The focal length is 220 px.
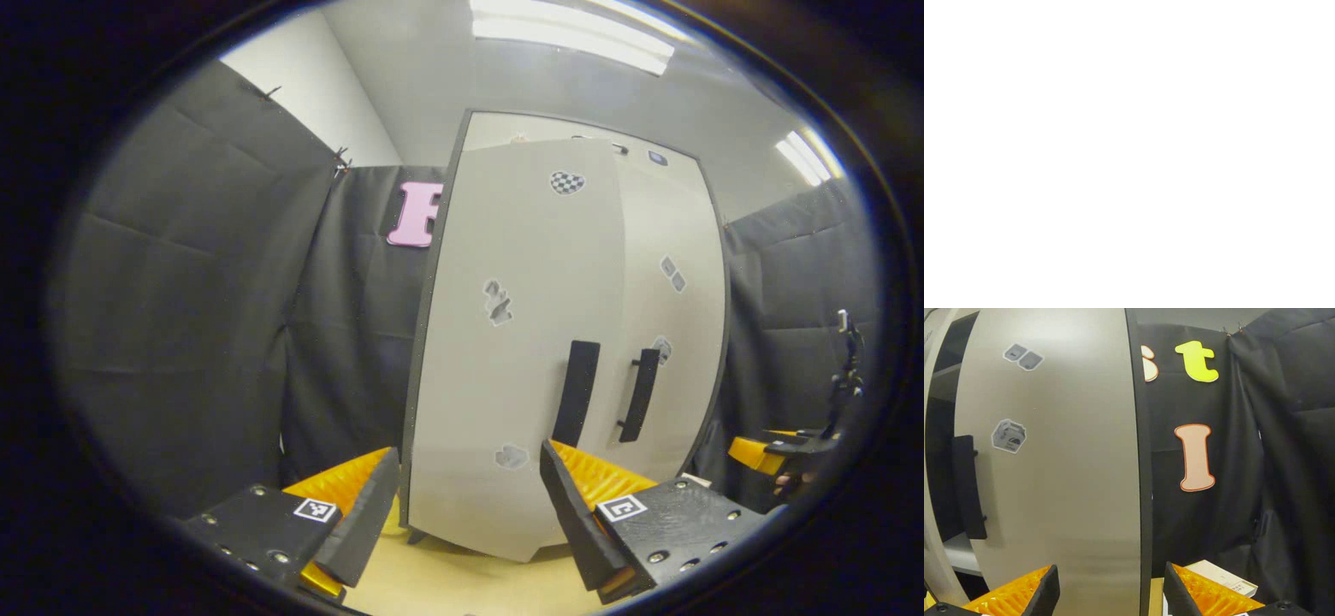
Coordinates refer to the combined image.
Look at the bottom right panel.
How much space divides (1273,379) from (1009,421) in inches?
34.42

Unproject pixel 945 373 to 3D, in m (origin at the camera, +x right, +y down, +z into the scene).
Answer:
(-0.365, -0.219, 0.285)

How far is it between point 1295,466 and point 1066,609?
823 mm

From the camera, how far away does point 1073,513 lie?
0.836ft

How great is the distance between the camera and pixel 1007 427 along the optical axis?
0.766ft

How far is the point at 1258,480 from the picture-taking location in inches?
31.29

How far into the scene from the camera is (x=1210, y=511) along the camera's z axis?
0.82m

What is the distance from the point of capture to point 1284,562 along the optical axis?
623 mm

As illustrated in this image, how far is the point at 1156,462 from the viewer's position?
79.7cm

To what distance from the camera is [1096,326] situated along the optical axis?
24.9 centimetres

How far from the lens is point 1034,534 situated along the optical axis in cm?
24.6

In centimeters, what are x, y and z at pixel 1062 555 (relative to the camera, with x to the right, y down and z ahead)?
(-8.8, 14.1, 25.4)

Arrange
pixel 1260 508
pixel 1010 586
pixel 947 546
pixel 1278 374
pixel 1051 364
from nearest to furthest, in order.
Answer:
pixel 1010 586 < pixel 1051 364 < pixel 947 546 < pixel 1278 374 < pixel 1260 508

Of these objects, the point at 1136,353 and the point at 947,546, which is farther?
the point at 947,546

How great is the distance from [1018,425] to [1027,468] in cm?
6.1

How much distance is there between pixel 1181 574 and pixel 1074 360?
0.28m

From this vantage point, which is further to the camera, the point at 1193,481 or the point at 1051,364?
the point at 1193,481
